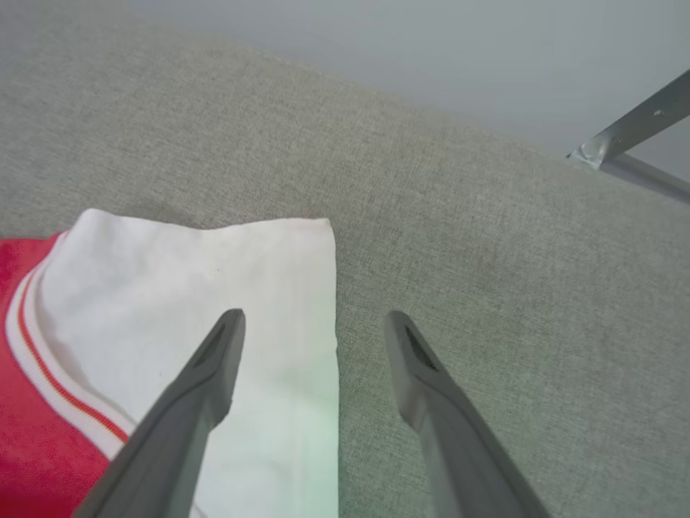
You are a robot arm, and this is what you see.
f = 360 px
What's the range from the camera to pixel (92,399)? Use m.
0.145
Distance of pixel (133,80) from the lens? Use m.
0.189
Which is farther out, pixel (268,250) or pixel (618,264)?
pixel (618,264)
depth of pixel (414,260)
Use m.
0.185
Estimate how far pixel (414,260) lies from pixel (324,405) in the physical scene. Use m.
0.083
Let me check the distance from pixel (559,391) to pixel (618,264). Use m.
0.078
